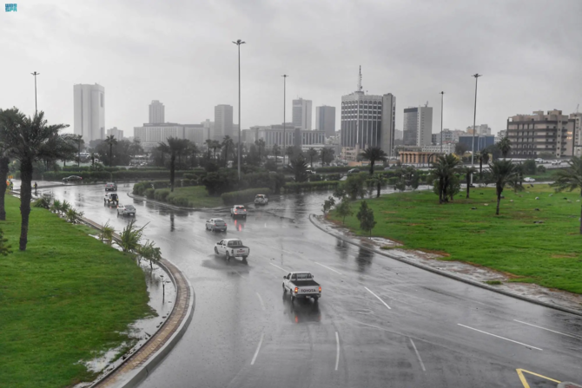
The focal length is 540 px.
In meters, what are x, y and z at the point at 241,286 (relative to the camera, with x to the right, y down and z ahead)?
(-2.76, 5.08, 29.67)

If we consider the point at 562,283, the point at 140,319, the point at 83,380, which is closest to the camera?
the point at 83,380

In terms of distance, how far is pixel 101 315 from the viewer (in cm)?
2261

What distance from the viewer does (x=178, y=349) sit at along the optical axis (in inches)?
774

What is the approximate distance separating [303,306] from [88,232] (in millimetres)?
27820

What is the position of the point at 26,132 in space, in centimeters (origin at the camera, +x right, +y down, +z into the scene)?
(-1695, -395, 3444)

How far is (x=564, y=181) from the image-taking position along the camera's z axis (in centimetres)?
5428

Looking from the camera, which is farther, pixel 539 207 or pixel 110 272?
pixel 539 207

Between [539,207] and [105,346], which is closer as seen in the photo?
[105,346]

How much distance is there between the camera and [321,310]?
25.0 metres

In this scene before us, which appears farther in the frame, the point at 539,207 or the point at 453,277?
the point at 539,207

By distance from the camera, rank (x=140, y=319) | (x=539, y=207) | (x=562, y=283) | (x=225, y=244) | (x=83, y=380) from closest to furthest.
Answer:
(x=83, y=380) < (x=140, y=319) < (x=562, y=283) < (x=225, y=244) < (x=539, y=207)

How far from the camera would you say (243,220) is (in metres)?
59.9

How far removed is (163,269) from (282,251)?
10.0 metres

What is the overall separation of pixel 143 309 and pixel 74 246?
16433mm

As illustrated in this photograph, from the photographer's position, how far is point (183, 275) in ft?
103

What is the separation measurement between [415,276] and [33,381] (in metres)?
22.9

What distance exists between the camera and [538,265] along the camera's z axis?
1401 inches

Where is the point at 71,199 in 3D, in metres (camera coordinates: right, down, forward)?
(-31.45, 0.75, 77.06)

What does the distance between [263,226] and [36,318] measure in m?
33.9

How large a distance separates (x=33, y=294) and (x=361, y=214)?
100ft

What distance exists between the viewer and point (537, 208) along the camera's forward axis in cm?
7225

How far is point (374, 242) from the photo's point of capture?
1797 inches
